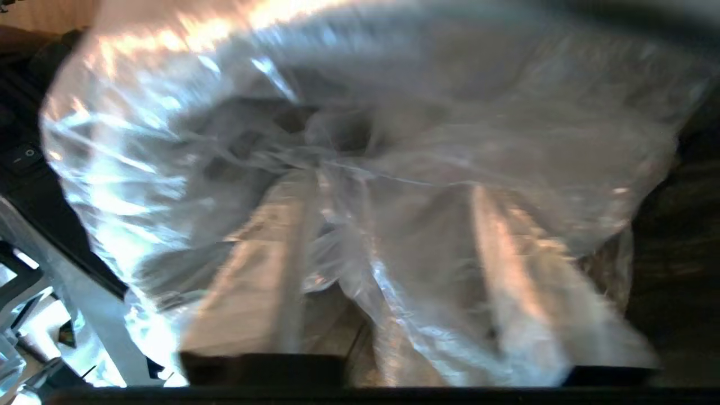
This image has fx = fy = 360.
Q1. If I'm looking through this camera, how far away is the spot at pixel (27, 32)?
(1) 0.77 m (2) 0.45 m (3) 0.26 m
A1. 2

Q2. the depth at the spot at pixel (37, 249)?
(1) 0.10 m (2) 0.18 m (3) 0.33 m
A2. 3

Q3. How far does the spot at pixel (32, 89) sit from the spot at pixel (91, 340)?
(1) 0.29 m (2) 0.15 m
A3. 1

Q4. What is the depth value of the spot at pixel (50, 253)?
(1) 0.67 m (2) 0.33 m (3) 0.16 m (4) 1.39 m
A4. 2

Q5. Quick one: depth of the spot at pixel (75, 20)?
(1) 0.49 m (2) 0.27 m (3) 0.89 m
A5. 1

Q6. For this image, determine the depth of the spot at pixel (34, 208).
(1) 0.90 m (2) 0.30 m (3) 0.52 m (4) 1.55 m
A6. 2

